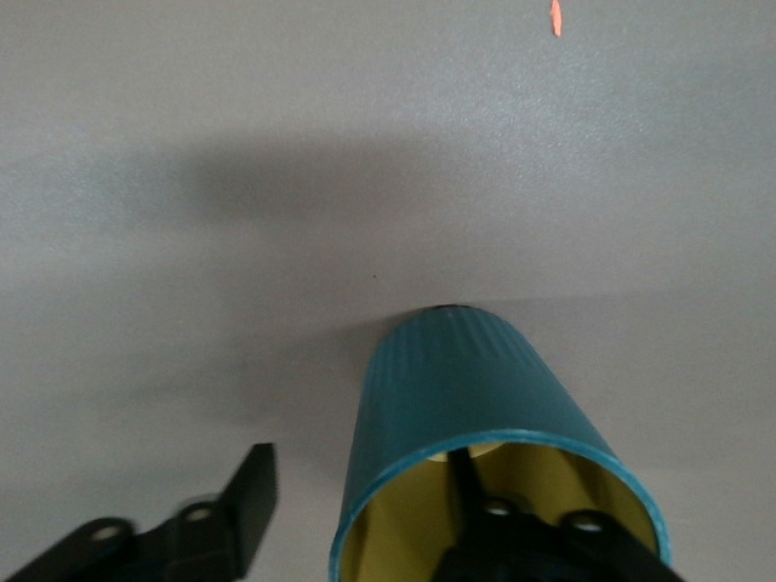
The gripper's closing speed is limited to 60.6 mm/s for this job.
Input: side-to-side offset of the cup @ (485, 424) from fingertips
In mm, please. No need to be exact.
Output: Right 31 millimetres
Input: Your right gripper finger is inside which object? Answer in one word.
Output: Cup
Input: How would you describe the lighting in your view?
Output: Dim, with soft shadows
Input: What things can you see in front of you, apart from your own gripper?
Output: A blue cup, a small orange object and a grey surface
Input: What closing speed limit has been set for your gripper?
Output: My gripper's closing speed is limited to 60.6 mm/s.
